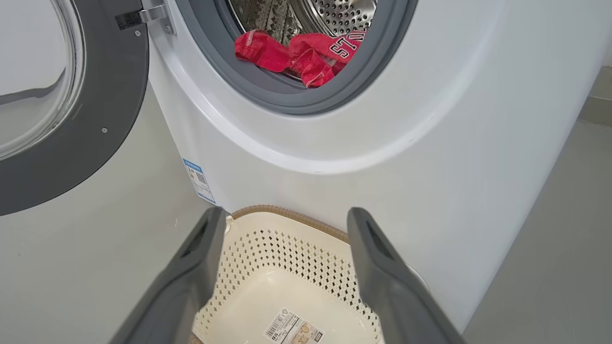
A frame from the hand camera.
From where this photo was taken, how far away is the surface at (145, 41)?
0.431m

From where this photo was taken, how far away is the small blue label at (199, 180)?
0.664m

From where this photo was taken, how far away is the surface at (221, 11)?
0.447m

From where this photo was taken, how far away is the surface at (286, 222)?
0.502m

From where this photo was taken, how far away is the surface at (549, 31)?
0.205m

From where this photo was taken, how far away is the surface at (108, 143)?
0.455m

